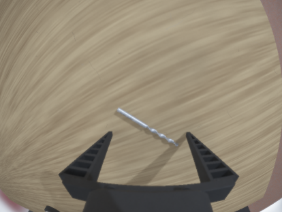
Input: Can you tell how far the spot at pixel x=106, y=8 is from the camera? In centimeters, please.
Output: ~8.5 cm.
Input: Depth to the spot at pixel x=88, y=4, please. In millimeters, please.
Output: ~84 mm.
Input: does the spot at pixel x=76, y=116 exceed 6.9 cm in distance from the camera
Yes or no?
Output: Yes.
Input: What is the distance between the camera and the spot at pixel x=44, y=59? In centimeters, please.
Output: ~10.5 cm.
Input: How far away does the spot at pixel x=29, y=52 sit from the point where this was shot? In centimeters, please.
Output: ~10.3 cm.
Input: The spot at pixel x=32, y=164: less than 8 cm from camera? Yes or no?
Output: No.
